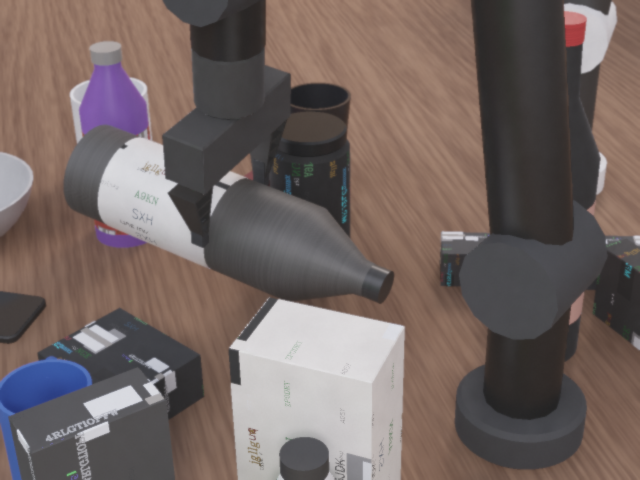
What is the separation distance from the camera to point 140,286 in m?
1.070

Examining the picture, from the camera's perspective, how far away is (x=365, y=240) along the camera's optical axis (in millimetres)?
1137

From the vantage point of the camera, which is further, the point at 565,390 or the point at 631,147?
the point at 631,147

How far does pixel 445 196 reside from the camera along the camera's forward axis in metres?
1.216

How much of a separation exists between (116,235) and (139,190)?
0.557 ft

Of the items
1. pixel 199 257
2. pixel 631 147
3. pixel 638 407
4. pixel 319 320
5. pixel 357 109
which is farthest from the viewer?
pixel 357 109

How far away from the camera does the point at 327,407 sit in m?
0.691

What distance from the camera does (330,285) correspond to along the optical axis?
0.925 metres

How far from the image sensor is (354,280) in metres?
0.922

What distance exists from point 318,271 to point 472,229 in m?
0.286

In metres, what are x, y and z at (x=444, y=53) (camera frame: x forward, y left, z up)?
(1.582, -0.179, 0.269)

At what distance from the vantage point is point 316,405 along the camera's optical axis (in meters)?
0.694

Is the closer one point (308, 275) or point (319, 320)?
point (319, 320)

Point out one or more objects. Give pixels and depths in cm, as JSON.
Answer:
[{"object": "bottle", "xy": [240, 226], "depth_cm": 93.2}]

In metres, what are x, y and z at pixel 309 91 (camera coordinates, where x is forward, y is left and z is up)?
(1.209, 0.012, 0.164)

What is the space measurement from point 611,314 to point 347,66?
675 mm

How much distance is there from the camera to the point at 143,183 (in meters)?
0.969

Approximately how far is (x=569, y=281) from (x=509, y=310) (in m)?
0.047
